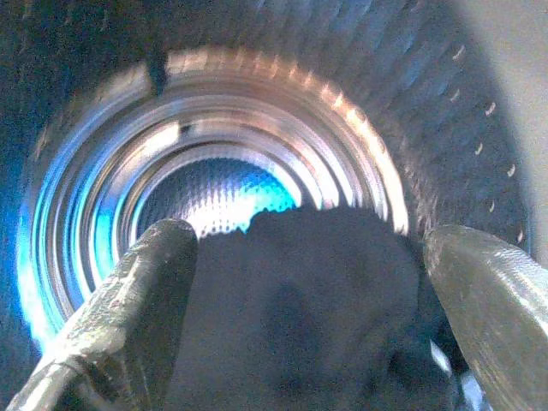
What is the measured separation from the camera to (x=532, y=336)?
0.237 ft

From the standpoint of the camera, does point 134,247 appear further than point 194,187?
No

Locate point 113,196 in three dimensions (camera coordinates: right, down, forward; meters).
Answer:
(-0.254, -0.012, 0.538)

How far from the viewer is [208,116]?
574 mm

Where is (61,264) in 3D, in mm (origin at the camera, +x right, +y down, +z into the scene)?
(-309, 85, 494)

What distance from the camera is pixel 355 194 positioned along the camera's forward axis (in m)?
0.56

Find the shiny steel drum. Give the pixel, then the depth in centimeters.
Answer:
[214, 193], 57.0 centimeters

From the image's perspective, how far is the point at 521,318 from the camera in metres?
0.06

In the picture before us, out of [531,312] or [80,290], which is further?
[80,290]

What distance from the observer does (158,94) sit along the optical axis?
52.9cm

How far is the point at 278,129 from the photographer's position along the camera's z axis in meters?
0.58

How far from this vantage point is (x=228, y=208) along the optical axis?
0.56 metres

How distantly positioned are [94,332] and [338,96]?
0.52 meters

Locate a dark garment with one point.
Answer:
(308,324)

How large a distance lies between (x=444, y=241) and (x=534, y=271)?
0.02m

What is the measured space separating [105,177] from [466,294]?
21.86 inches

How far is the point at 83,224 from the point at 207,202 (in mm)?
186

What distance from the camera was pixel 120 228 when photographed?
0.54 metres
